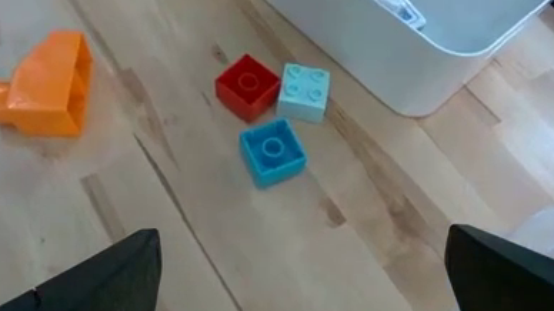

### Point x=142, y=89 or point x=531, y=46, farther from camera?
point x=531, y=46

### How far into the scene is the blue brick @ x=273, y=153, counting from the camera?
approx. 0.296 meters

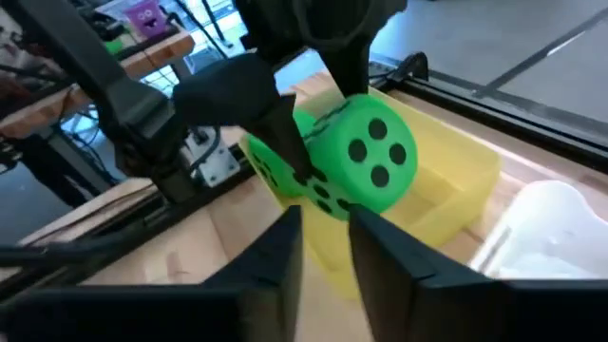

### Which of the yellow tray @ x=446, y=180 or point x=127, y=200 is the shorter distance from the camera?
the yellow tray @ x=446, y=180

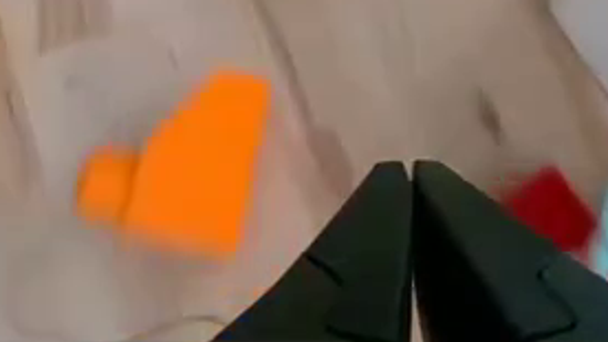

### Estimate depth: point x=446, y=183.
approx. 0.096 meters

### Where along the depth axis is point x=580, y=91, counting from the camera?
approx. 0.292 meters

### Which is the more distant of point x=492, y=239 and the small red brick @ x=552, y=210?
the small red brick @ x=552, y=210

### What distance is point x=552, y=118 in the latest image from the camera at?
approx. 0.291 meters

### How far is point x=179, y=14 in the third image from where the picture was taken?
approx. 0.291 meters

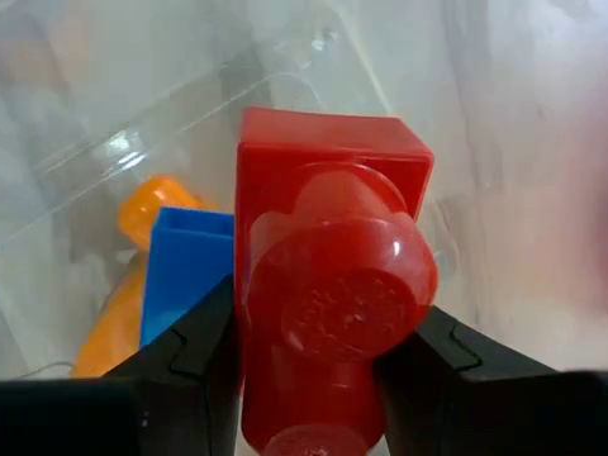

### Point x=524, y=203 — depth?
approx. 0.210 meters

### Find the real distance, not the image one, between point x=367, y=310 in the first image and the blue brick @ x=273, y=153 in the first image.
approx. 0.111 meters

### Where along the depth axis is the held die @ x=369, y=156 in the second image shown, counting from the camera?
approx. 0.226 meters

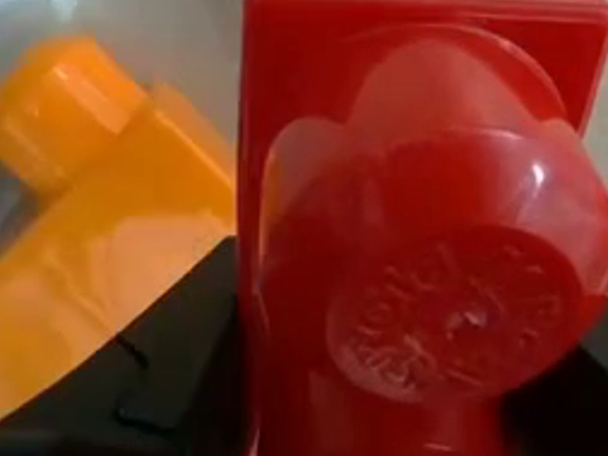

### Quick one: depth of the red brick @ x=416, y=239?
approx. 0.062 meters

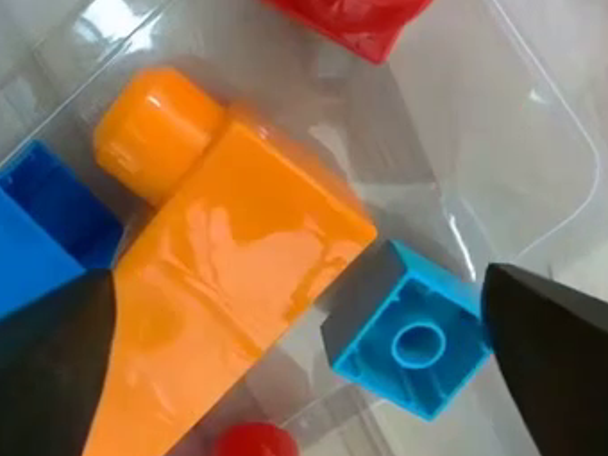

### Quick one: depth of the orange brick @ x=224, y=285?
approx. 0.121 meters

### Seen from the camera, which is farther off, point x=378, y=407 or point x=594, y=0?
point x=378, y=407

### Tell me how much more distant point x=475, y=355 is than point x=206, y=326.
approx. 0.022 meters

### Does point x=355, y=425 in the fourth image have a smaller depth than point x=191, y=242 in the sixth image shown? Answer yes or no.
yes

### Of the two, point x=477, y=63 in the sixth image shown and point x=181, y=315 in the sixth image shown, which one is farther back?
point x=477, y=63 in the sixth image shown

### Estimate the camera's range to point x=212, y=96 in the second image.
approx. 0.155 meters

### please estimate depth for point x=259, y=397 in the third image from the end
approx. 0.074 meters

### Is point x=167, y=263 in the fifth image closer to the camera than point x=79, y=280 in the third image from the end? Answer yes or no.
yes

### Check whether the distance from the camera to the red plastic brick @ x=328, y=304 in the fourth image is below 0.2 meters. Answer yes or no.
yes

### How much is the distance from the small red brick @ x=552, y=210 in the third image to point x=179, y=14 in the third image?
approx. 0.165 meters

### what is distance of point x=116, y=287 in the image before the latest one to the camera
approx. 0.127 meters

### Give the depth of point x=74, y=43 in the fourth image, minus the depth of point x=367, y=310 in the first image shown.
-0.125 meters

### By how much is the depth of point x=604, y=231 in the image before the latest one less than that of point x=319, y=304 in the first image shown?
0.204 meters

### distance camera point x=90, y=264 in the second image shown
approx. 0.398 meters

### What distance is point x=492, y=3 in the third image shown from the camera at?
approx. 0.296 meters

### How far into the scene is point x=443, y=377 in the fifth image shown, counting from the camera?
approx. 0.069 meters

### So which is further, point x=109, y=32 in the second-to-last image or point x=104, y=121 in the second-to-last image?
point x=109, y=32 in the second-to-last image

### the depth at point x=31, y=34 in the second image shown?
approx. 0.287 meters

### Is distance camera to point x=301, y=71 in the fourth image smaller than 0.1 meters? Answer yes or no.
no

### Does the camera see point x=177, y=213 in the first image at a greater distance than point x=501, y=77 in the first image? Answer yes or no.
no

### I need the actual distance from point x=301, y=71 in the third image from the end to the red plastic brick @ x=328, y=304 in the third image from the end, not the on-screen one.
approx. 0.129 meters

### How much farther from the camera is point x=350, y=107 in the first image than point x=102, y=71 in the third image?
0.050 meters

